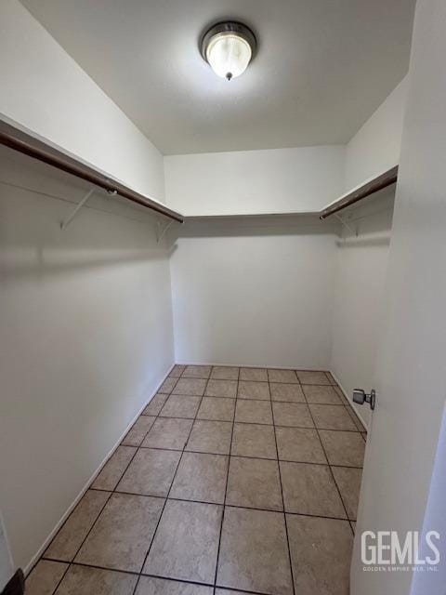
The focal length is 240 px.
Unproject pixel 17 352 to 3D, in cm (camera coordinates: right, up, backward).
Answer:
(-86, -23, -101)

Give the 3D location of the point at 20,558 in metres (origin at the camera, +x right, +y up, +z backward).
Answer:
(-0.87, -1.12, -1.04)

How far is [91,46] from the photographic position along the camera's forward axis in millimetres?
1218

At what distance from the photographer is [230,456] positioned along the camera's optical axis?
164 cm

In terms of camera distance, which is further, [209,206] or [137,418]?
[209,206]

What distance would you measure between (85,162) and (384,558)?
1.68 metres

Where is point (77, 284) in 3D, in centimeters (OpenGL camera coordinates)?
(-82, 8, -135)

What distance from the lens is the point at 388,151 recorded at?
1.61 metres

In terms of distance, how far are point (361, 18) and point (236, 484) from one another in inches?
97.3

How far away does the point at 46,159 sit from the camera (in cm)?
87

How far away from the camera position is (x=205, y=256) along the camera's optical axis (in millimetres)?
2699

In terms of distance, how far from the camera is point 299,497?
1.36 m

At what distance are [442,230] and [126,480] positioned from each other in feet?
6.28

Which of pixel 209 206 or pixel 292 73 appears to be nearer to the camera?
pixel 292 73

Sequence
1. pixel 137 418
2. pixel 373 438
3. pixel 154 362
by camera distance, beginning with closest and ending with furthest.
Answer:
pixel 373 438
pixel 137 418
pixel 154 362

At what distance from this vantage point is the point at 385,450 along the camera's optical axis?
0.69 meters

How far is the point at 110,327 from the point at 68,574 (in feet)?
3.85

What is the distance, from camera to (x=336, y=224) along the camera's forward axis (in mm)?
2451

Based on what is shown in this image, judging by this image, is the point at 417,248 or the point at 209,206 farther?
the point at 209,206

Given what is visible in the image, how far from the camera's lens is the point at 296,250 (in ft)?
8.43

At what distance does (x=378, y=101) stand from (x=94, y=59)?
1801mm

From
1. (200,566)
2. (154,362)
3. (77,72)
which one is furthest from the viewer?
(154,362)

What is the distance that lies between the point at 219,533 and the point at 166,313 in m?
1.90
